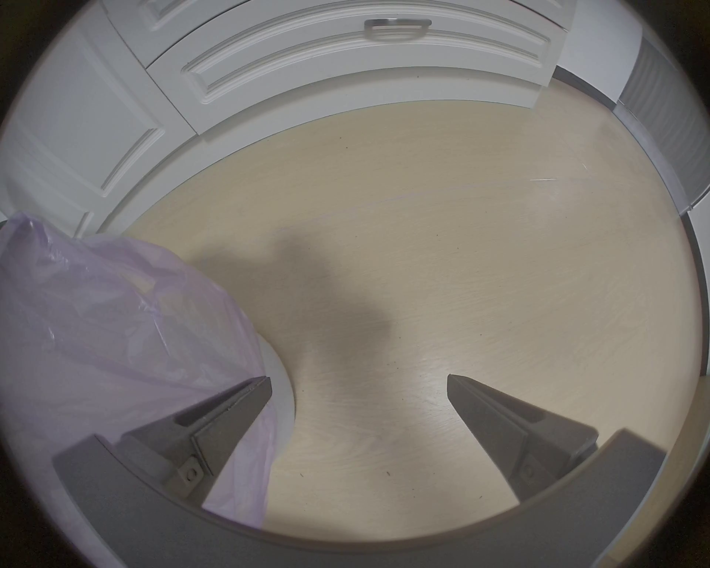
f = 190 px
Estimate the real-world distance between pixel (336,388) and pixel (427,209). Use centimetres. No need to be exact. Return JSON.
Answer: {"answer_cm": 24}
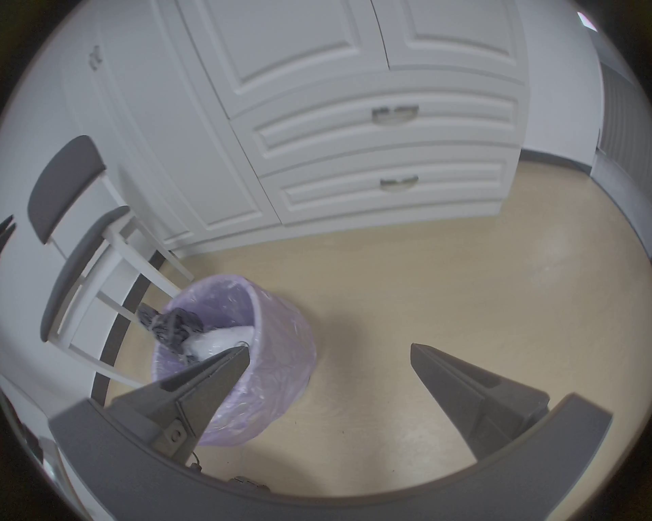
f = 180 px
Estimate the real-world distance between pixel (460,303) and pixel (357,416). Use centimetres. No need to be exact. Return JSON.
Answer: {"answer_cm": 34}
